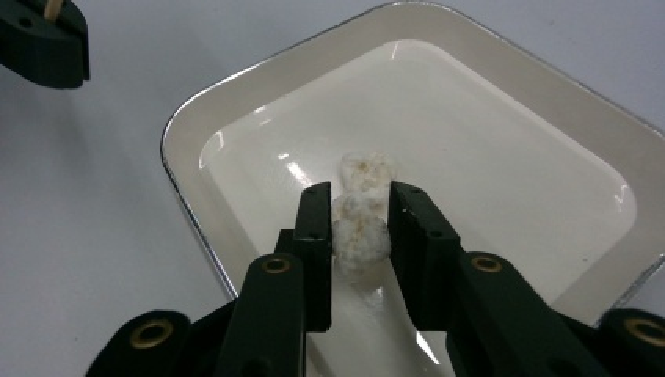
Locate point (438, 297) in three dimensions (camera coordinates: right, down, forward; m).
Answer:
(0.023, 0.024, 0.074)

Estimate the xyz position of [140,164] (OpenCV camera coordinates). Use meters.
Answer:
(-0.084, -0.010, 0.149)

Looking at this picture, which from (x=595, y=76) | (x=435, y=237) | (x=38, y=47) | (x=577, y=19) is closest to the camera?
(x=435, y=237)

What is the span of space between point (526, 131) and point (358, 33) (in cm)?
9.0

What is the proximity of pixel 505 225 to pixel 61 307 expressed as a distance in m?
0.157

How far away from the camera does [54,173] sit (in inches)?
5.85

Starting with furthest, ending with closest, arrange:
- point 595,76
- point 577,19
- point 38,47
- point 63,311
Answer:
point 577,19 > point 595,76 > point 63,311 > point 38,47

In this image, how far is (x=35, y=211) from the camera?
0.138 metres

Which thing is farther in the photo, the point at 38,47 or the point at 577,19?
the point at 577,19

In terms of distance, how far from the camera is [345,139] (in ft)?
0.482

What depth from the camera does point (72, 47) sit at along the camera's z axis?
9.8 cm

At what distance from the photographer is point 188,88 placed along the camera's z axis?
173mm

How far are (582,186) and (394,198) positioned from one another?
0.277 feet

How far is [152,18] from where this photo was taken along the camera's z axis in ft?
0.691

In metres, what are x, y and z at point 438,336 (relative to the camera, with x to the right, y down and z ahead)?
(0.032, 0.045, 0.103)

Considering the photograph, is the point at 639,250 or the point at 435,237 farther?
the point at 639,250

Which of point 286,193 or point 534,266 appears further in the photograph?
point 286,193

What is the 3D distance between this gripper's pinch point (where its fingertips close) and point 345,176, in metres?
0.011

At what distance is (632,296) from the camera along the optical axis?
0.102 m

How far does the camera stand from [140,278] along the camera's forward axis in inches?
4.74

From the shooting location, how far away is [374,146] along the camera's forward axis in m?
0.144

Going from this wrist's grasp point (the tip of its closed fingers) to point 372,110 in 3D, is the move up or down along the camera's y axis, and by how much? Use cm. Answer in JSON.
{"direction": "up", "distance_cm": 4.2}

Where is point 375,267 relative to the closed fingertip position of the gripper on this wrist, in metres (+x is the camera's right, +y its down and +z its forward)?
(0.004, 0.016, -0.015)

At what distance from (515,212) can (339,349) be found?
0.078m

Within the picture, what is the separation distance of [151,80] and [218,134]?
61mm

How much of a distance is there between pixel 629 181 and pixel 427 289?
0.106 meters

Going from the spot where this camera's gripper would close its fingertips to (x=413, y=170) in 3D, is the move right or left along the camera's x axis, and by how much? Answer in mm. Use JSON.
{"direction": "right", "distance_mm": 24}
